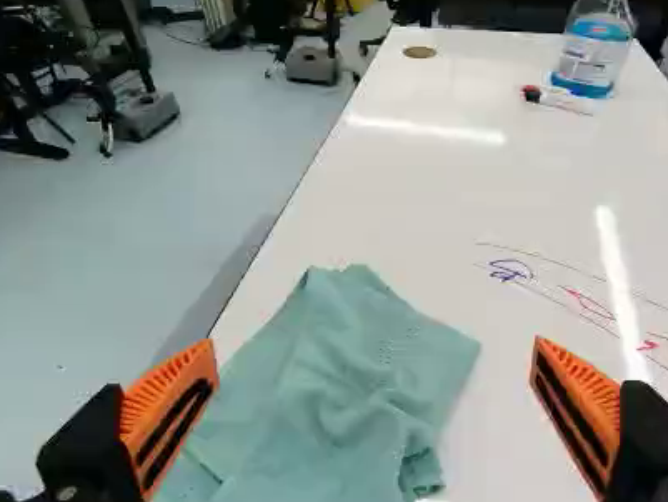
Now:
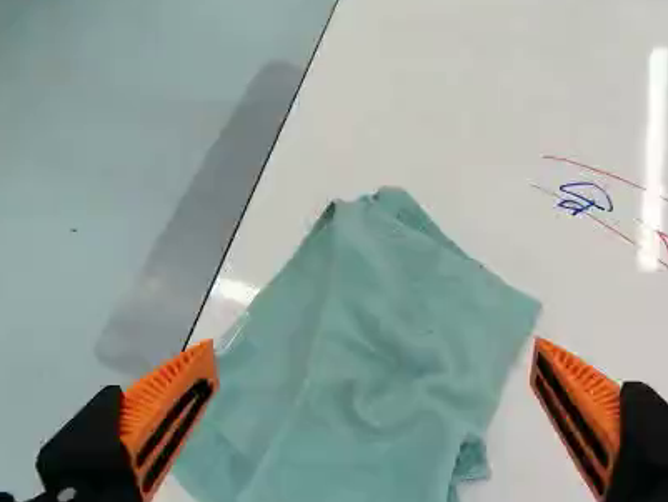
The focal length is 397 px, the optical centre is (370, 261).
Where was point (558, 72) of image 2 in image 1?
[482, 191]
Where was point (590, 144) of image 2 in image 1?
[511, 234]
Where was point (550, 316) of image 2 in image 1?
[487, 354]
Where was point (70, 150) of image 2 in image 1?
[73, 293]
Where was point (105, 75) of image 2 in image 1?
[119, 230]
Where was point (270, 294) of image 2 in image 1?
[251, 346]
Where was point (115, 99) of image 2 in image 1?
[124, 249]
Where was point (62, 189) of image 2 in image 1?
[57, 327]
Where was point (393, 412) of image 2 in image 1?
[355, 420]
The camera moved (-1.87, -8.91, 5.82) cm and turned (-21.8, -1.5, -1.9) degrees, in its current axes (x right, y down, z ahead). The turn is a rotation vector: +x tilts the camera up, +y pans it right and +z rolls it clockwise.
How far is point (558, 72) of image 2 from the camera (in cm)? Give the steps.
Match in image 1: (482, 191)
Lens distortion: small
With the camera's turn undone = (482, 191) rotated by (21.8, 1.5, 1.9) degrees = (518, 18)
Parallax in y = 18 − 72 = -54 px
Pixels from centre = 18 − 261 = -243 px
Depth = (focal length × move down − pixels from centre × move ahead) / parallax = (397 × (-8.91) − (-243) × 5.82) / (-54) = (-3537.27 − (-1414.26)) / (-54) = -2123.01 / (-54) = 39.3 cm
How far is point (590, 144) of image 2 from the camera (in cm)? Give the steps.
Match in image 1: (511, 234)
Lens distortion: small
With the camera's turn undone = (511, 234) rotated by (21.8, 1.5, 1.9) degrees = (542, 75)
Parallax in y = 75 − 144 = -69 px
Pixels from centre = 75 − 261 = -186 px
Depth = (focal length × move down − pixels from centre × move ahead) / parallax = (397 × (-8.91) − (-186) × 5.82) / (-69) = (-3537.27 − (-1082.52)) / (-69) = -2454.75 / (-69) = 35.6 cm
